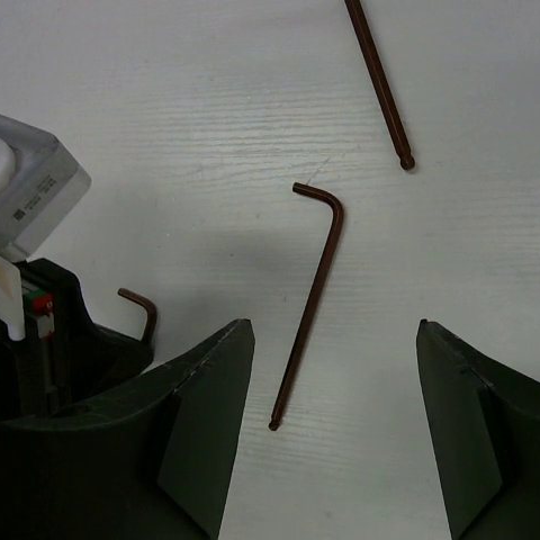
Could you tell me how far to the left or right the long hex key seen at (317, 194) is from the fingers? (Unit: cm)
=> left 0.9 centimeters
How far forward is the long hex key seen at (317, 194), measured from the fingertips along where the gripper points?
(1) 11.3 centimeters
(2) 5.4 centimeters
=> 1
